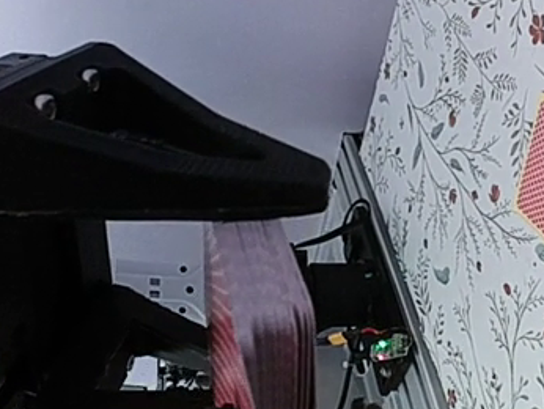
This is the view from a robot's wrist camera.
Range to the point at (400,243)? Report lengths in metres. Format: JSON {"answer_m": 0.469}
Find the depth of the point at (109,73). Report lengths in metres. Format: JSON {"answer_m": 0.130}
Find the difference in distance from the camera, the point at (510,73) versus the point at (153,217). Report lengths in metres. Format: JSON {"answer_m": 0.191}
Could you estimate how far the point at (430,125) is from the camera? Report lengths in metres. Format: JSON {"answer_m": 0.411}
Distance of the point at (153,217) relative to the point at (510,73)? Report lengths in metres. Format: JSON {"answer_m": 0.267}
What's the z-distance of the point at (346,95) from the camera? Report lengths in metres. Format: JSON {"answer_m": 0.629}
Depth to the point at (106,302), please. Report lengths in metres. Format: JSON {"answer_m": 0.177}
